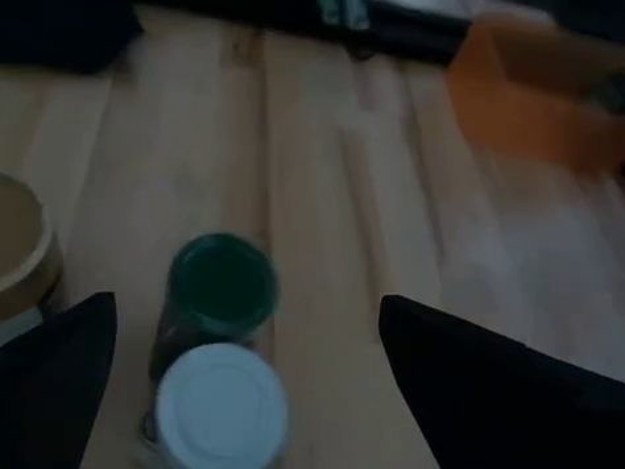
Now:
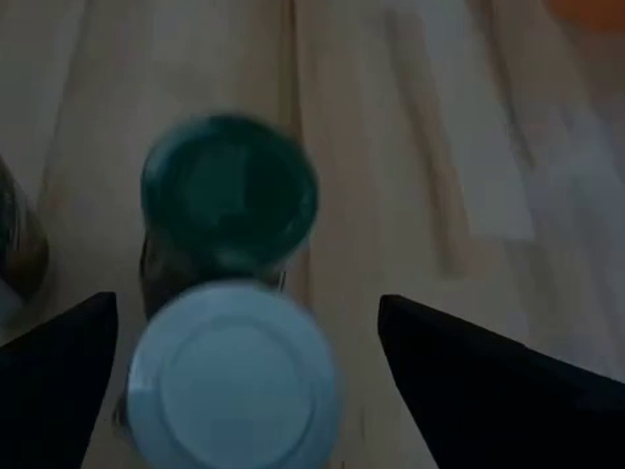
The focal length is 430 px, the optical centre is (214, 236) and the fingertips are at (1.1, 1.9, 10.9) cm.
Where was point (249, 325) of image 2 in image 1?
[234, 370]
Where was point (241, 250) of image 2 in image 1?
[229, 324]
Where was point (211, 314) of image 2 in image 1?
[209, 363]
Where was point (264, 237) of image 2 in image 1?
[243, 316]
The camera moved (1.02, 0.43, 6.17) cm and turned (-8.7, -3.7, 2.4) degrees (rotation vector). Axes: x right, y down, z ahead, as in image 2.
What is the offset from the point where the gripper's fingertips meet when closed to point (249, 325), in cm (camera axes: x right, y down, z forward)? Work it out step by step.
Match in image 1: (234, 370)
Lens distortion: small
Without the rotation = (234, 370) rotated by (8.7, 3.7, -2.4) degrees = (265, 300)
Parallax in y = 300 − 325 = -25 px
Pixels from centre = 300 − 236 = 64 px
Depth = (focal length × move down − pixels from centre × move ahead) ÷ parallax = (430 × 0.43 − 64 × 6.17) ÷ (-25) = (184.9 − 394.88) ÷ (-25) = -209.98 ÷ (-25) = 8.4 cm
Right of the camera = (x − centre x) × depth ÷ focal length = (249 − 214) × 8.4 ÷ 430 = 0.7 cm
Down from the camera = (y − centre y) × depth ÷ focal length = (325 − 236) × 8.4 ÷ 430 = 1.7 cm
From the fingertips = (right, down, depth) − fingertips = (0.7, 1.7, 8.4) − (1.1, 1.9, 10.9) = (-0.4, -0.2, -2.5) cm
Between the fingers? yes
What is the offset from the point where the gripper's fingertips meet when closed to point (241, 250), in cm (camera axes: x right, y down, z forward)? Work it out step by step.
Match in image 1: (229, 324)
Lens distortion: small, but the shift is too small to rely on once the turn is undone
Estimated depth ≈ 9.9 cm
Right of the camera = (x − centre x) × depth ÷ focal length = (241 − 214) × 9.9 ÷ 430 = 0.6 cm
Down from the camera = (y − centre y) × depth ÷ focal length = (250 − 236) × 9.9 ÷ 430 = 0.3 cm
From the fingertips = (right, down, depth) − fingertips = (0.6, 0.3, 9.9) − (1.1, 1.9, 10.9) = (-0.5, -1.6, -1.0) cm
Between the fingers? maybe
